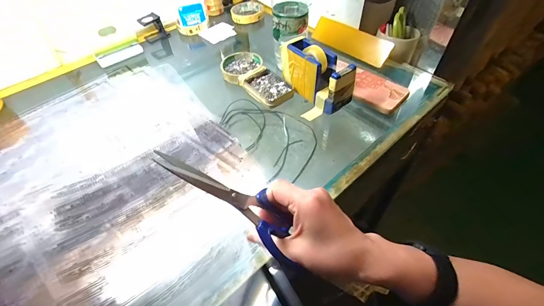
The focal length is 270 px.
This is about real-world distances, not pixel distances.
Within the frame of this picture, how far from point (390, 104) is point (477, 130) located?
1.042 meters

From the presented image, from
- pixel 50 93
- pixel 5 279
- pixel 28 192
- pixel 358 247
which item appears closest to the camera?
pixel 358 247

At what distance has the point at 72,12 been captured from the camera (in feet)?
2.286

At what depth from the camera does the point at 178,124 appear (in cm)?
47.0

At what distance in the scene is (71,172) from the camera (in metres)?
0.413

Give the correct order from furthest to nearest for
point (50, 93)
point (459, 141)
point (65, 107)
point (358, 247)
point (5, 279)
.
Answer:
point (459, 141)
point (50, 93)
point (65, 107)
point (5, 279)
point (358, 247)

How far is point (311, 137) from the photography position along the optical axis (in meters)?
0.667

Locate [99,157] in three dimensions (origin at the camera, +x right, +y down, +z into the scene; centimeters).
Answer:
(-27.5, 0.7, 43.2)

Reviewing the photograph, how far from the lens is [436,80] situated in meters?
0.523

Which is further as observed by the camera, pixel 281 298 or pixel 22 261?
pixel 22 261

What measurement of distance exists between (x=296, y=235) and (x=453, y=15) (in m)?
0.465

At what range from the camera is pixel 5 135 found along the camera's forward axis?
48.4 centimetres

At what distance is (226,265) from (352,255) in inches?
5.79

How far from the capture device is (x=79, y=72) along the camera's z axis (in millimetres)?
666

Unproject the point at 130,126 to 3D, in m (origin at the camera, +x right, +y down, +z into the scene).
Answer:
(-0.248, -0.046, 0.474)

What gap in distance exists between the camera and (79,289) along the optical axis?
0.996 feet

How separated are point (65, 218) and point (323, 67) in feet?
1.410

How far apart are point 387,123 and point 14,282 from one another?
694mm

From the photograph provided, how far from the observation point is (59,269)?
0.317 metres

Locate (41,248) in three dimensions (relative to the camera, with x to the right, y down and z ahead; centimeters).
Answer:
(-28.3, 11.8, 33.3)

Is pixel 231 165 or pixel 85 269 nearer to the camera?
pixel 85 269

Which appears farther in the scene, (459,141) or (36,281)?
(459,141)

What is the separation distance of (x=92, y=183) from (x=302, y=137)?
43.8 centimetres
